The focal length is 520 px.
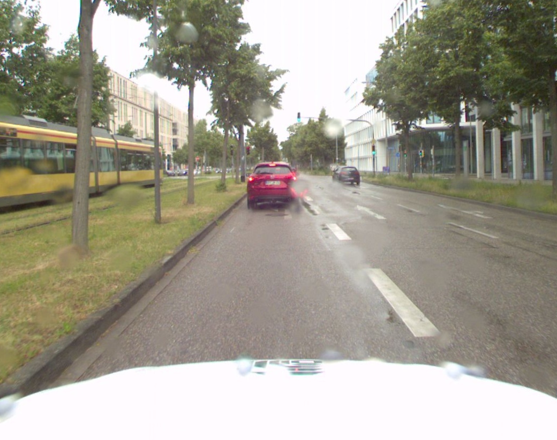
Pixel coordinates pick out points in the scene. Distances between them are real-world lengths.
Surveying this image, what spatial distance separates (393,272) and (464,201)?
14.5 metres

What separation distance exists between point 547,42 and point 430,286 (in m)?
15.0

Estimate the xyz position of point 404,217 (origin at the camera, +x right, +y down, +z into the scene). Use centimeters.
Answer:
(354, -12, 1476)

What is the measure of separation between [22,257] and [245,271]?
3.68 metres

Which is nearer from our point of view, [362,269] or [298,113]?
[362,269]

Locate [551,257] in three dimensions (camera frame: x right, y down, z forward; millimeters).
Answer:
(4303, 561, 8374)

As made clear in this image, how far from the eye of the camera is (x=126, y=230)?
1111 centimetres

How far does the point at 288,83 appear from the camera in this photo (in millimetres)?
36715

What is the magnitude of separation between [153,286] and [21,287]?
153cm

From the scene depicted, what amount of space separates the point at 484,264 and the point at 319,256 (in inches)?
99.2

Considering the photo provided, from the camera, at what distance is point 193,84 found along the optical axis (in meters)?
16.0

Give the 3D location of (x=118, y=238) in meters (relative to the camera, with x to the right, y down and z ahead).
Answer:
(-3.09, 0.32, 10.04)

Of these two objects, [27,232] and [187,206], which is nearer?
[27,232]

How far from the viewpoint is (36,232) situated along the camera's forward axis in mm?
12060

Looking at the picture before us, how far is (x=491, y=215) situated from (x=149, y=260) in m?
11.1

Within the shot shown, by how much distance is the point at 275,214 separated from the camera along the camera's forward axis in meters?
16.1

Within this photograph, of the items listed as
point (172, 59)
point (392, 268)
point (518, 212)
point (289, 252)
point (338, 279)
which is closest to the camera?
point (338, 279)

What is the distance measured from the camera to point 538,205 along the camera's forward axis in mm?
16122

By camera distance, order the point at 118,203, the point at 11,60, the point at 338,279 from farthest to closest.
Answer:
the point at 11,60 → the point at 118,203 → the point at 338,279

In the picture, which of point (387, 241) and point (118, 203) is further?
point (118, 203)

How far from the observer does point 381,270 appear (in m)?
7.49

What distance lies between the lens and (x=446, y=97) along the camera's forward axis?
88.9 ft

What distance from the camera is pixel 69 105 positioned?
3494 cm
